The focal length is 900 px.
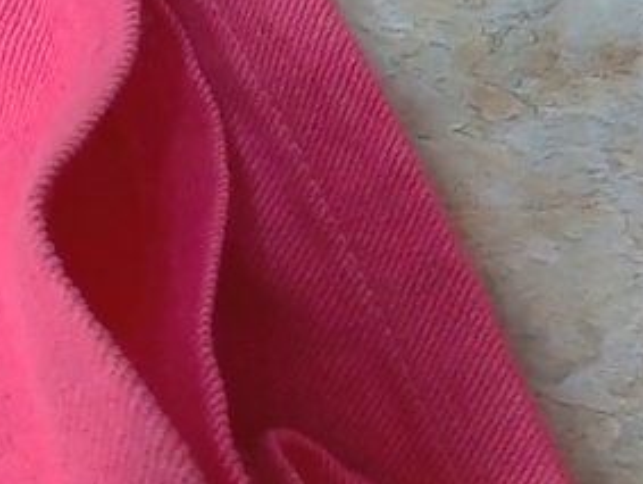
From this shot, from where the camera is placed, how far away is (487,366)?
0.13 m

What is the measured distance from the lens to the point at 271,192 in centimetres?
13.5

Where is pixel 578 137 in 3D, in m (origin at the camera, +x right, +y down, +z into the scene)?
(0.036, -0.015, 0.127)

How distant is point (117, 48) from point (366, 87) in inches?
1.44

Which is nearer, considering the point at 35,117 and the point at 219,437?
the point at 219,437

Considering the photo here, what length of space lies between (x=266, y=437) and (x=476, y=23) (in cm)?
6.7

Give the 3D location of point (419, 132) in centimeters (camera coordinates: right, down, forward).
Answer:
(1.5, -1.6, 13.4)

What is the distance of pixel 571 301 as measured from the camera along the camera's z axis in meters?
0.13

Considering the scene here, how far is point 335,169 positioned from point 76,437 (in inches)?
2.11

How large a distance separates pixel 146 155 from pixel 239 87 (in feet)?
0.06

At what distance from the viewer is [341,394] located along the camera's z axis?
133 mm

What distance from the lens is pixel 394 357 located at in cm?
13.3

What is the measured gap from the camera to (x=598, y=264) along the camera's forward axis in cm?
12.7

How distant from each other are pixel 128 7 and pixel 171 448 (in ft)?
0.21

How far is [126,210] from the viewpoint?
0.13 m

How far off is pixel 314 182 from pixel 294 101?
1.3 centimetres

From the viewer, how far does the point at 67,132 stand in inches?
5.12

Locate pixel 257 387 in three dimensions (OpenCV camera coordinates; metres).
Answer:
(-0.010, 0.022, 0.135)

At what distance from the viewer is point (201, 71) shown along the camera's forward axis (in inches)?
5.29
